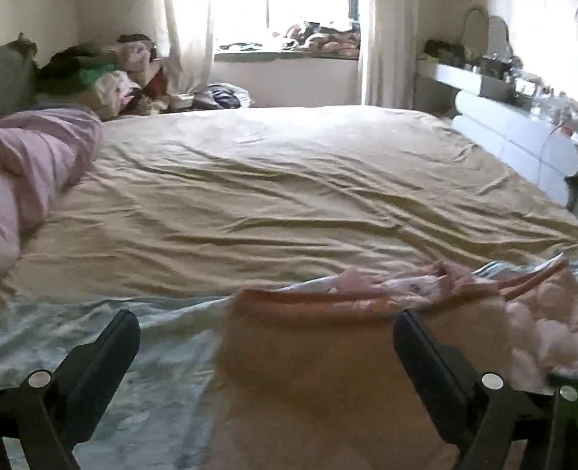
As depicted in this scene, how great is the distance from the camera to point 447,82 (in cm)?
205.3

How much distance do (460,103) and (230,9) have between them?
2245mm

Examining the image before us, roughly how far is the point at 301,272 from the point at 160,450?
0.355 m

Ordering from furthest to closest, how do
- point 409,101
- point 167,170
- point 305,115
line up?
point 409,101 > point 305,115 > point 167,170

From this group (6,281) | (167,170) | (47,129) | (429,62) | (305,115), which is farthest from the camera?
(429,62)

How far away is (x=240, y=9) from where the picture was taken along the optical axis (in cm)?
249.5

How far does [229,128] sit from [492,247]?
1015 millimetres

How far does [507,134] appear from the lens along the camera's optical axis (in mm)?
1545

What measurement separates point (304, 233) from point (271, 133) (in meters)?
0.639

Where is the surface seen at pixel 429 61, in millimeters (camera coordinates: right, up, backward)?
(1224, 1447, -2228)

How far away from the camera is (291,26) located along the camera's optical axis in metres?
2.448

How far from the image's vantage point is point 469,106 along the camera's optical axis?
6.160 ft

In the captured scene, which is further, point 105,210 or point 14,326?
point 105,210

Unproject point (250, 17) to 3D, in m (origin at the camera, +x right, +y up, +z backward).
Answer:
(-0.333, 2.112, -2.559)

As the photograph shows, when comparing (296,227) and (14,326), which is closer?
(14,326)

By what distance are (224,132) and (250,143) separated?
6.89 inches

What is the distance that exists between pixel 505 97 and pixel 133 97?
247.1 centimetres

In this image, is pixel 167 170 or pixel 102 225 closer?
pixel 102 225

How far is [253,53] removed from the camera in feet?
7.523

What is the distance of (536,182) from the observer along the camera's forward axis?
52.98 inches

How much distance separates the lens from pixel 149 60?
1697mm

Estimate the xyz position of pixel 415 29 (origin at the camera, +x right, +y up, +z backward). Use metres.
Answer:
(1.131, 1.755, -2.180)

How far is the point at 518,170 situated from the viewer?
148.8 centimetres
